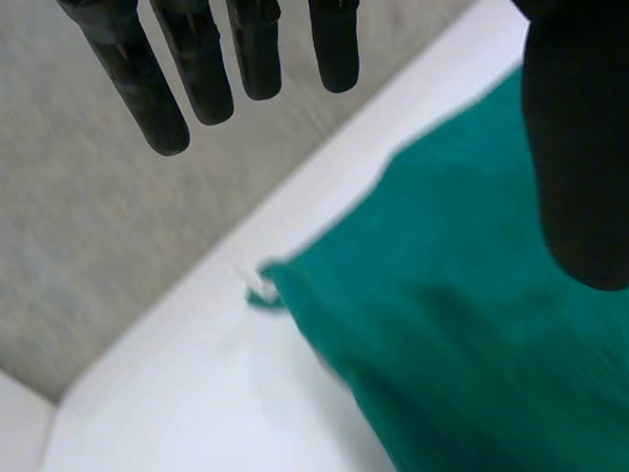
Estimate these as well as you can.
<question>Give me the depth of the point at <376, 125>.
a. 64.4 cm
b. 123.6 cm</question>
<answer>a.</answer>
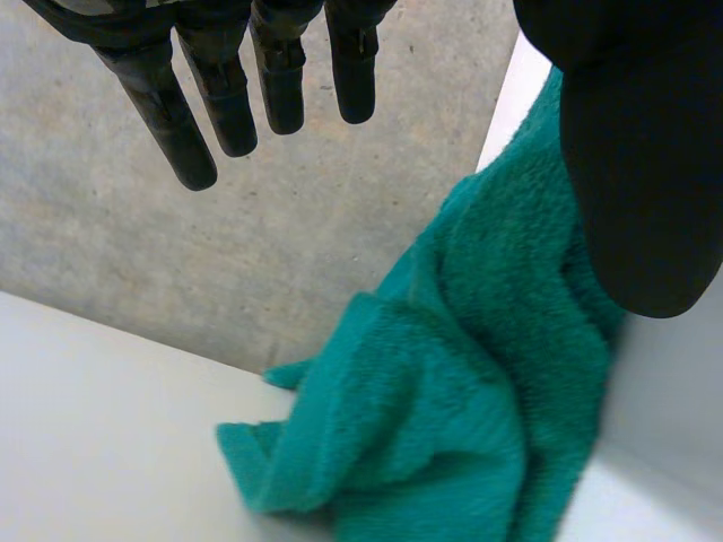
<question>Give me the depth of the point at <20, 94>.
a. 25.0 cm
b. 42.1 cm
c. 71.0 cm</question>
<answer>b.</answer>
